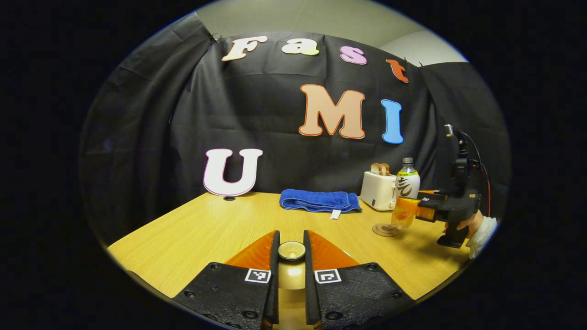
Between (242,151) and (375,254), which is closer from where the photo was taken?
(375,254)

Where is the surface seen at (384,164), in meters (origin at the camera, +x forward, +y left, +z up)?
(0.557, -0.411, 0.017)

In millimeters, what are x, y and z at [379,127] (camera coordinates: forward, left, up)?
(671, -477, 255)

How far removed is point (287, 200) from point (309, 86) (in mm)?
642

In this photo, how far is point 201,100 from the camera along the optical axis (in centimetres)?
65.3

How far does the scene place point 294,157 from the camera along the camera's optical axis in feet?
2.382

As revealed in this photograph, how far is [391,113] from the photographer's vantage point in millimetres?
648

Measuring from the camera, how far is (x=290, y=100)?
0.676 meters

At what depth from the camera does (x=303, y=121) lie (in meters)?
0.693

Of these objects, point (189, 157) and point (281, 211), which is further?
point (189, 157)

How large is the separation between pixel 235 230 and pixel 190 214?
18.5 cm

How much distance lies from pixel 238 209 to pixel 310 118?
56.7 cm

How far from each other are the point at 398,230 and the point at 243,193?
25.39 inches

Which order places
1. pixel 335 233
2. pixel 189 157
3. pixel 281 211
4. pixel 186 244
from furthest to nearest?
pixel 189 157 > pixel 281 211 > pixel 335 233 > pixel 186 244

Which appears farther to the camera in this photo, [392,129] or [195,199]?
[392,129]

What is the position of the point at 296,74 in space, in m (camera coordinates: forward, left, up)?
(0.649, -0.024, 0.585)

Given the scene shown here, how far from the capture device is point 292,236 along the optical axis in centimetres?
33.7

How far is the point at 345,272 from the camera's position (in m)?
0.067

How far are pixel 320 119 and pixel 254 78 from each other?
464 mm

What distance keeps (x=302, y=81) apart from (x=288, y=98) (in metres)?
0.139

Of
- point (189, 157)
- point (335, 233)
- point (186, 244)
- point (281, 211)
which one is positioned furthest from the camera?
point (189, 157)

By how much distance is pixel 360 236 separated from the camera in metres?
0.328

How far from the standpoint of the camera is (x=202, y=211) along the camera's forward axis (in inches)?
16.65
